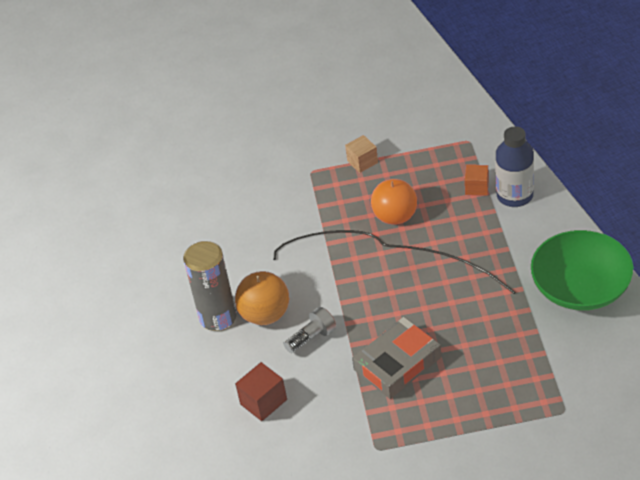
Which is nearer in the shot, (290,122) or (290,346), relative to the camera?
(290,346)

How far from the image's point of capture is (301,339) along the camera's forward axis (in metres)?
1.93

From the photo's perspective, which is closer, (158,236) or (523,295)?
(523,295)

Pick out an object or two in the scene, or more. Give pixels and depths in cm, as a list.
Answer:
- bolt (311, 329): 193.5 cm

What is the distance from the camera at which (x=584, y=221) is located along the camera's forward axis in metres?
2.05

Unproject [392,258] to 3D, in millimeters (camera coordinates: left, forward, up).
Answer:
(-103, 2041, -26)

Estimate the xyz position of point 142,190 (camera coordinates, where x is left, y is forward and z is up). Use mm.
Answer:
(269, 2188, 75)

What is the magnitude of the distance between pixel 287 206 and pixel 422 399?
40.9cm

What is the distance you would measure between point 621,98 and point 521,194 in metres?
1.33

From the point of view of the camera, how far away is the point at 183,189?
85.82 inches

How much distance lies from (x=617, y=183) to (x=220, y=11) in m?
1.08

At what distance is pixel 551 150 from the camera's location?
126.63 inches

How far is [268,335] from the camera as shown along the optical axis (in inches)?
77.58

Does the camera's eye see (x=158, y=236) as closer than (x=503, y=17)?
Yes

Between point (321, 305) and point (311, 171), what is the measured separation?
0.871 ft

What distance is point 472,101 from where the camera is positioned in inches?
88.38

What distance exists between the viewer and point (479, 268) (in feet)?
6.58

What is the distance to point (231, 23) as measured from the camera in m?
2.44
